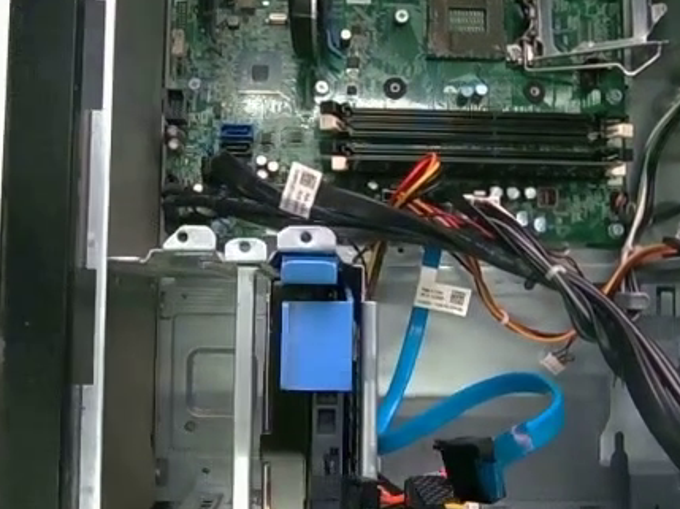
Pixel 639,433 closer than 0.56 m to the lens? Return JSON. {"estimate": true}
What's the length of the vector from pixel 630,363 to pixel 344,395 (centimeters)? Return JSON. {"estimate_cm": 11.9}
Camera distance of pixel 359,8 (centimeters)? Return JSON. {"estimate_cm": 33.6}
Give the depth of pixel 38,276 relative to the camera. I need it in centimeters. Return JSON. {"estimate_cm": 16.6}
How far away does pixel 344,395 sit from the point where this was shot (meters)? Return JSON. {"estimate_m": 0.189}
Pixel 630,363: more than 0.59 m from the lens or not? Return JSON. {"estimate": false}
